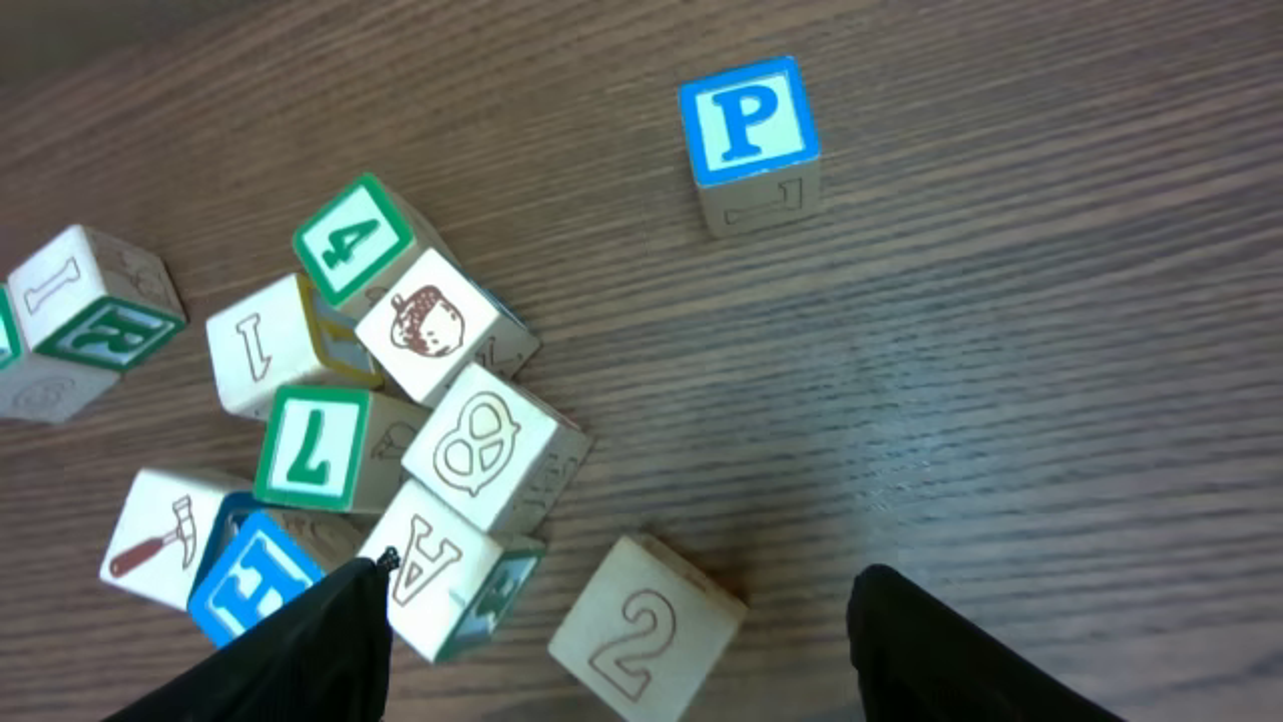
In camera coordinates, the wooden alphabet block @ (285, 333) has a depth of seven inches.
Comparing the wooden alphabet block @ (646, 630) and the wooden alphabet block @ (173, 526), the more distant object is the wooden alphabet block @ (173, 526).
